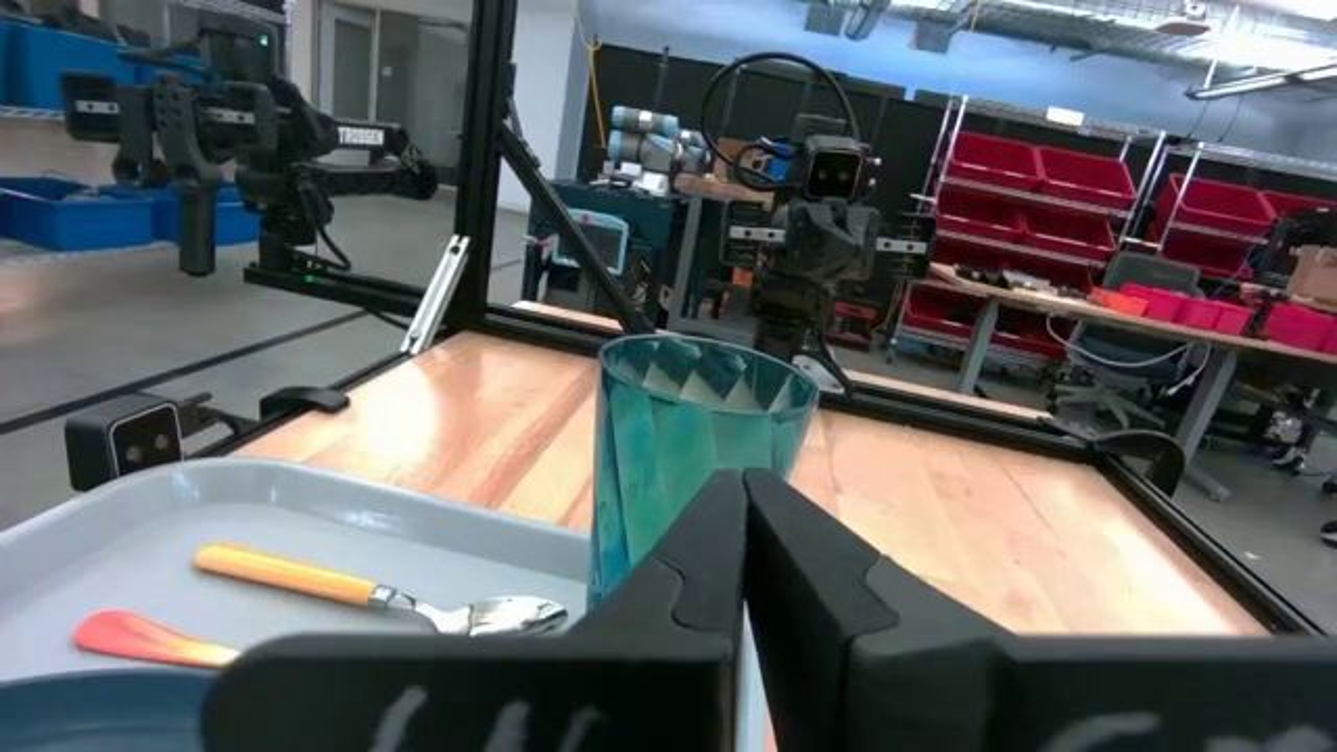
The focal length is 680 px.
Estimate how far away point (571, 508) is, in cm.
45.4
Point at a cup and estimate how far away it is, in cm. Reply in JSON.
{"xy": [671, 439], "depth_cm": 23.6}
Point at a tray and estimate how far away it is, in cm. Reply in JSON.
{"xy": [95, 556], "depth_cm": 32.7}
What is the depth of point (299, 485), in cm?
39.3
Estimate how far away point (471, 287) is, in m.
0.755
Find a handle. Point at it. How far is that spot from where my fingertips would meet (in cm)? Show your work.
Where the fingertips would meet: at (738, 496), depth ≈ 10.9 cm
Handle: at (230, 560), depth ≈ 33.2 cm
Ahead = object depth - fingertip depth = 33.2 - 10.9 = 22.3 cm
Right of the fingertips ≈ -22.8 cm
Down from the fingertips ≈ 7.1 cm
Straight-line distance = √(ahead² + right² + down²) = √(22.3² + (-22.8)² + 7.1²) = 32.7 cm
